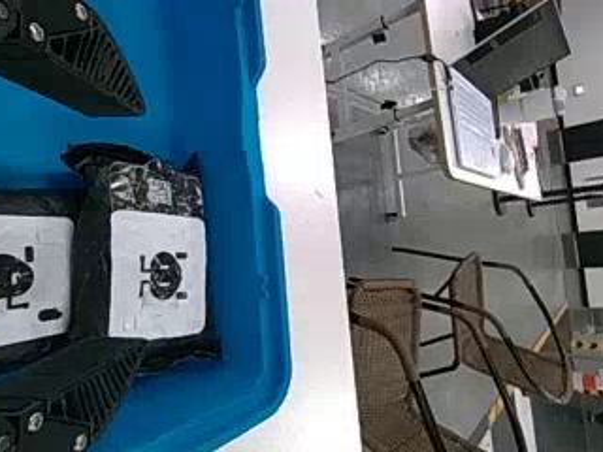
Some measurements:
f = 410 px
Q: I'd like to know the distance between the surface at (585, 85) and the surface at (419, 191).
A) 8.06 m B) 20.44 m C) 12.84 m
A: A
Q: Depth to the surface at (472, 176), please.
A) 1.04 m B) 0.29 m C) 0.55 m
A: A
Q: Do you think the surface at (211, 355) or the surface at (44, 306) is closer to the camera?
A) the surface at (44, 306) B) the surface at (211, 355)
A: A
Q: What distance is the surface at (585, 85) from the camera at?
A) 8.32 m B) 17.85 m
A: A
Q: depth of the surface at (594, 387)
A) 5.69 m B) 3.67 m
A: B
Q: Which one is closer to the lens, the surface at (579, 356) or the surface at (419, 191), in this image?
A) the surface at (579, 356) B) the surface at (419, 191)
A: B
